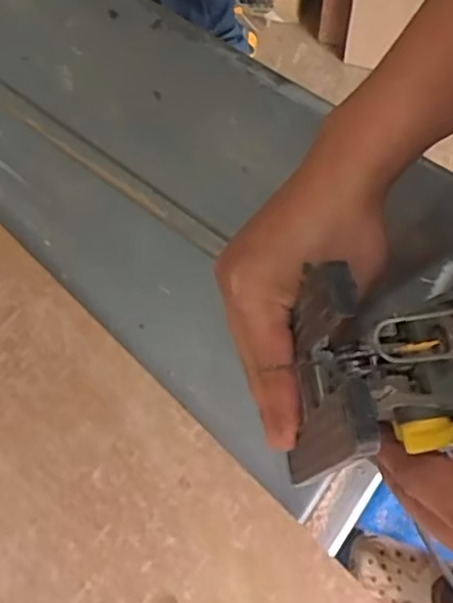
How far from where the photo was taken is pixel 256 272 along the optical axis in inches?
12.60

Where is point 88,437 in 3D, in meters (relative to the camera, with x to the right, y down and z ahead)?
(-0.085, 0.081, 0.436)

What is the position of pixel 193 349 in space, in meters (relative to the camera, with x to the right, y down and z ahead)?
(-0.023, 0.031, 0.474)

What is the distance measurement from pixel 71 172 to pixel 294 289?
0.281 meters

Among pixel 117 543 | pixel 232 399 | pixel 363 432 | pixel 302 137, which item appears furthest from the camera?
pixel 302 137

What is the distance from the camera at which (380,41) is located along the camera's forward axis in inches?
63.92

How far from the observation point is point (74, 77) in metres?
0.559

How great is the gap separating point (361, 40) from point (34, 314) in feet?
4.572

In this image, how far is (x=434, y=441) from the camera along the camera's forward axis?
297 mm

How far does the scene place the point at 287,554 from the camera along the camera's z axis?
40.8 centimetres

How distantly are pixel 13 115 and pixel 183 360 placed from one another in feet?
0.889

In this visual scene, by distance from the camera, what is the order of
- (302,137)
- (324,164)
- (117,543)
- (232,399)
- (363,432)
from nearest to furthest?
(363,432), (324,164), (117,543), (232,399), (302,137)

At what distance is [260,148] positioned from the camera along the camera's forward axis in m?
0.519

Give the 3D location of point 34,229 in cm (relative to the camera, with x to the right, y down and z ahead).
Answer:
(-14.8, -5.8, 51.1)

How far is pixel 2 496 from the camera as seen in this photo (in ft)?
1.409

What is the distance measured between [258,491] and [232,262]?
161mm

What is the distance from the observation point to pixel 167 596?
40.5 cm

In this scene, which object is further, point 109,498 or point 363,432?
point 109,498

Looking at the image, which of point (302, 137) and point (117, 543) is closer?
point (117, 543)

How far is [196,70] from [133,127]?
0.263ft

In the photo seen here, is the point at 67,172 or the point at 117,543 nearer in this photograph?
the point at 117,543

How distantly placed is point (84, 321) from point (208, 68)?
0.829 ft

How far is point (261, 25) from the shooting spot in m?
1.689
